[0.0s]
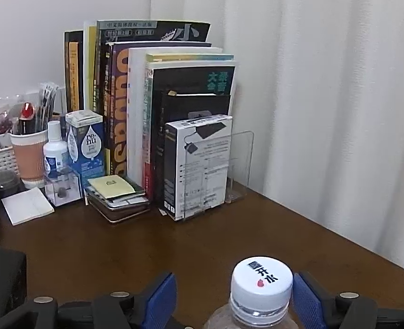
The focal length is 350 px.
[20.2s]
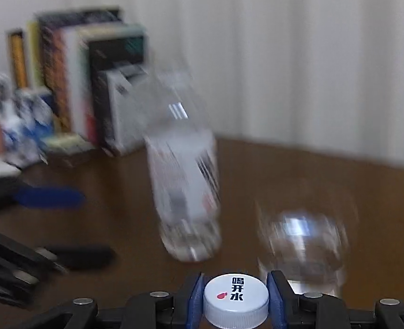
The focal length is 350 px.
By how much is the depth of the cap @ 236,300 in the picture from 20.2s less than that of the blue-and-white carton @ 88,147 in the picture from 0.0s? 45.3 cm.
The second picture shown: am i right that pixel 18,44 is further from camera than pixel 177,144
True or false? True.
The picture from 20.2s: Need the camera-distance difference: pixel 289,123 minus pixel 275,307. Roughly 57.5 cm.
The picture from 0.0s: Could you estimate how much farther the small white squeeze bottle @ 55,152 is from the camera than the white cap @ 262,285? Roughly 42.6 cm.
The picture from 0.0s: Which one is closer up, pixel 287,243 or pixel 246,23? Pixel 287,243.
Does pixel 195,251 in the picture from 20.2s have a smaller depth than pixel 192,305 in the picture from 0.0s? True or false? True.
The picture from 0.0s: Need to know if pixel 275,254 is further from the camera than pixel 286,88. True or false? False.
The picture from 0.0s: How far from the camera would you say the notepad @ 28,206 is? Roughly 55.3 cm.
